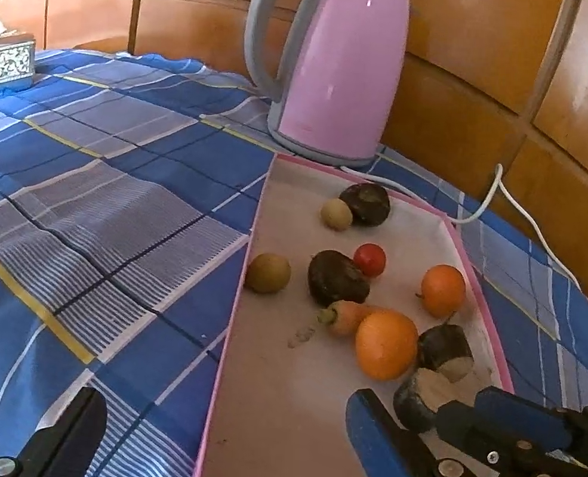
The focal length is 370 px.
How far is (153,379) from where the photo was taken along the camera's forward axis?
16.2 centimetres

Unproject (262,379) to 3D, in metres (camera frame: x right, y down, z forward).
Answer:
(-0.016, 0.075, 0.185)

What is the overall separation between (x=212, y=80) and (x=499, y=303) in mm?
558

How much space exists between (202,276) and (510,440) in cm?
19.7

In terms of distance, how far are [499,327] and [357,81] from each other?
0.966 ft

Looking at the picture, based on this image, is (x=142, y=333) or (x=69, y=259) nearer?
(x=142, y=333)

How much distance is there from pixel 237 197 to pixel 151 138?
5.60 inches

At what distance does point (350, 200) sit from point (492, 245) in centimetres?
24.2

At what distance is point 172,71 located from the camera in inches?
24.14

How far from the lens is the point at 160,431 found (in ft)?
0.472

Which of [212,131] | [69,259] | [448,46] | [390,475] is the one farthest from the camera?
[448,46]

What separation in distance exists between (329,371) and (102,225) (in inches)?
7.30

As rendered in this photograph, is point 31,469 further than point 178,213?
No

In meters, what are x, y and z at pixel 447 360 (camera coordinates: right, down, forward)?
(0.095, 0.069, 0.199)

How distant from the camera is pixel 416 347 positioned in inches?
7.64

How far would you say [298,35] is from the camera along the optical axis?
0.372 meters

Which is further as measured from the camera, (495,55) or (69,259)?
(495,55)

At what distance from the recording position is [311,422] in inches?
6.82

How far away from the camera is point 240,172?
0.362 metres

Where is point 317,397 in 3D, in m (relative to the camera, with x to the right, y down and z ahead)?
(0.015, 0.085, 0.187)

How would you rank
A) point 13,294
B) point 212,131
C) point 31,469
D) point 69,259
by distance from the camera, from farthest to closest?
point 212,131 → point 69,259 → point 13,294 → point 31,469

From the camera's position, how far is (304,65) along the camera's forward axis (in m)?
0.385

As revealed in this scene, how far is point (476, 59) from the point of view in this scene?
0.464m
